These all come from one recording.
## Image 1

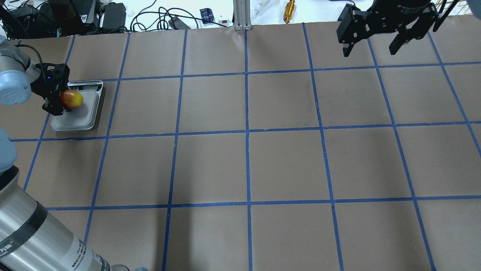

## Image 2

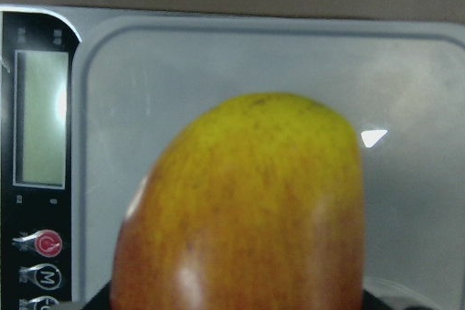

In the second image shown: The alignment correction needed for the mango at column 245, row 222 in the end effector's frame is 0.4 cm to the right and 3.0 cm up.
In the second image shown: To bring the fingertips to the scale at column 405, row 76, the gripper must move 7.6 cm to the right, 7.1 cm up and 1.8 cm forward.
